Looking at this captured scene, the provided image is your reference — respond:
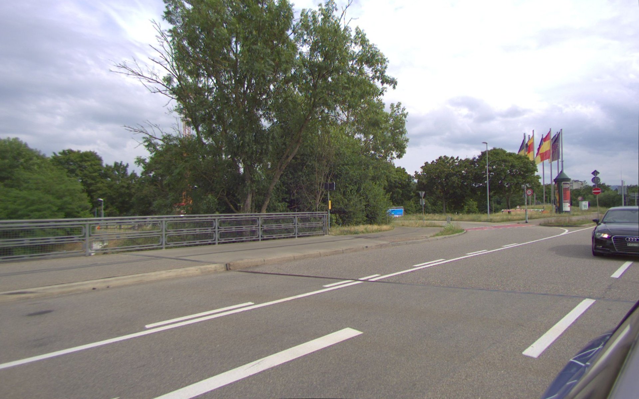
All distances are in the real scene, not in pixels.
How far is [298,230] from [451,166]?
58256 millimetres

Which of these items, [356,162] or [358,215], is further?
[356,162]

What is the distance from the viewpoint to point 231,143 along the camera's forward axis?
11.6 m

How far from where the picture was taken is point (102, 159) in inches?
2677

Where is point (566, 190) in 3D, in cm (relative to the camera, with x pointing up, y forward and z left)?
(63, 3958, -3016)

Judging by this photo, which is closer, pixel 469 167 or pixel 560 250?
pixel 560 250

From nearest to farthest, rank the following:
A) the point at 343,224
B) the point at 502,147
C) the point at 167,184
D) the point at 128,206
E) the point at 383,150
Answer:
the point at 167,184, the point at 343,224, the point at 383,150, the point at 128,206, the point at 502,147

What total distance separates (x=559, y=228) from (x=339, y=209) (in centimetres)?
1346

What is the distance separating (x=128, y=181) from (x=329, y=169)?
51.4m

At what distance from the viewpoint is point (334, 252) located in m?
10.5

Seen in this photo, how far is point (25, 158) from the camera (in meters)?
45.7

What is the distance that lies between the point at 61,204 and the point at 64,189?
2.00 m

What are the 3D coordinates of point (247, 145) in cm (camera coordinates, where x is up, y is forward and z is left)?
(184, 1257, 256)

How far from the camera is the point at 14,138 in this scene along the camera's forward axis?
46651 mm

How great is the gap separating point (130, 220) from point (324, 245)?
6107 mm

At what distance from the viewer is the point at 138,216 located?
10.1 m

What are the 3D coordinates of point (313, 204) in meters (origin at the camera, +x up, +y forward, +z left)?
(-0.48, 17.76, 0.12)

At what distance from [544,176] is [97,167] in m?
85.5

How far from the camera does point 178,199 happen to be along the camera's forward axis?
47.6 feet

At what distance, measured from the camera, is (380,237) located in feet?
46.9

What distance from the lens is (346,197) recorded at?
1994 centimetres

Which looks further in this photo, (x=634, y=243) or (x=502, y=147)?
(x=502, y=147)

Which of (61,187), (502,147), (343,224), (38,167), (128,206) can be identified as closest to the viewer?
(343,224)
